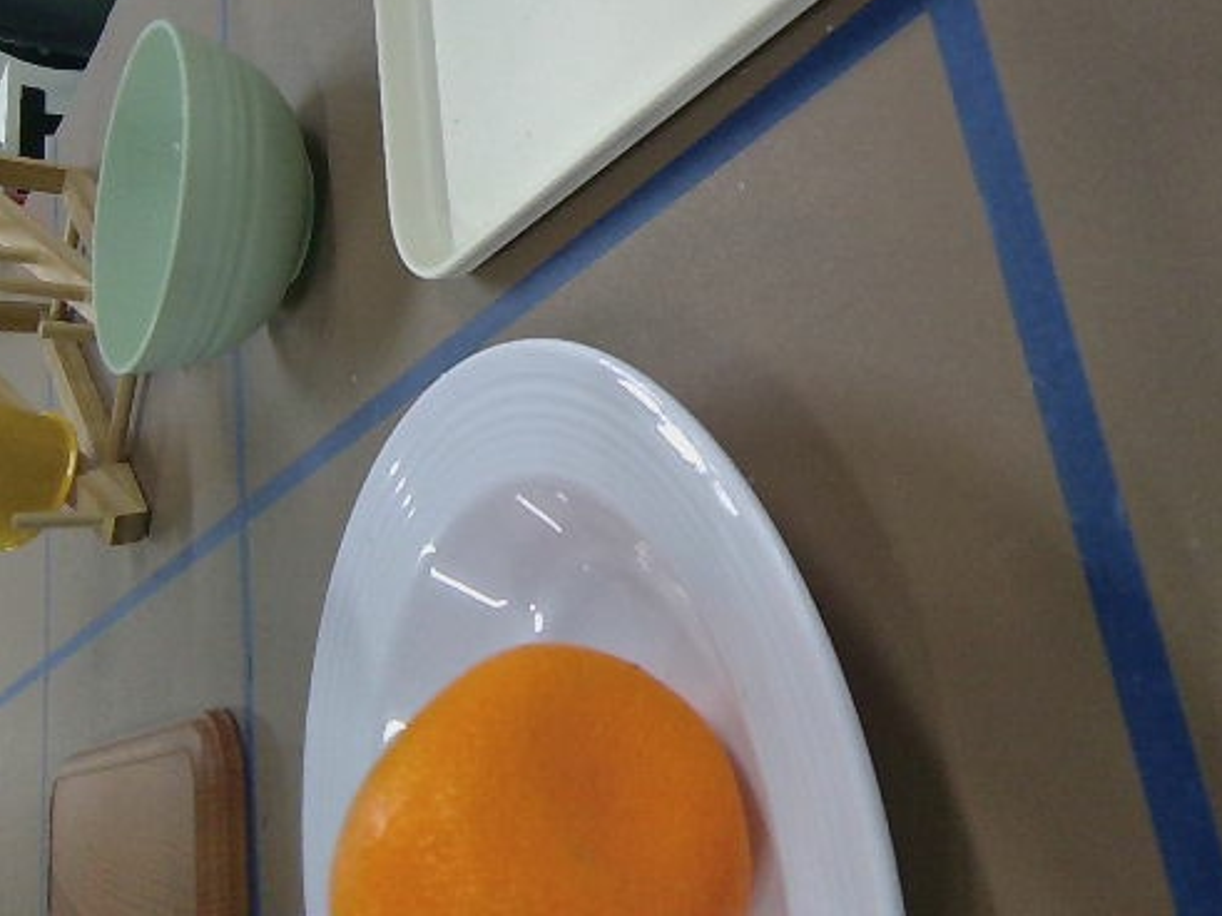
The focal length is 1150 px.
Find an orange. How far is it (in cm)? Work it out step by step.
Position in the image: (558, 785)
Edges: (367, 780), (735, 780)
Apparent span = 735 - 367 = 368 px
Actual span ~ 6.6 cm
Depth = focal length * actual span / apparent span = 1150 * 6.6 / 368 = 20.6 cm
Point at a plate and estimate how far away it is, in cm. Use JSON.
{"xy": [546, 499], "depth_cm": 24.8}
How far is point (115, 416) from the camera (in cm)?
62.6
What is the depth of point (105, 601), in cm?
65.2
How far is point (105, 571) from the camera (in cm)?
65.7
